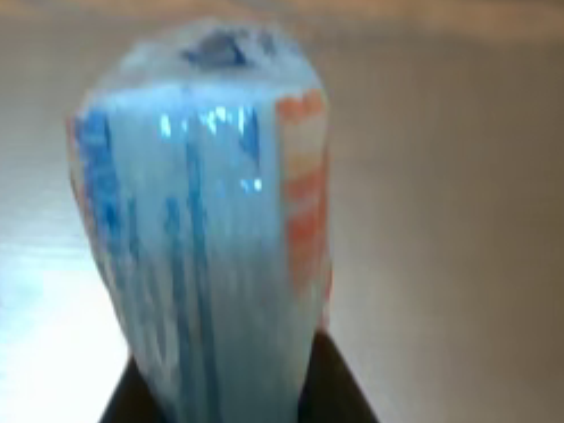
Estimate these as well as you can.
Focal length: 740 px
The depth at the spot at column 324, row 62 is 28cm.
Relative to the camera, the spot at column 367, row 121 sits at a depth of 29cm.
The spot at column 367, row 121 and the spot at column 365, row 146 sit about 1cm from each other.
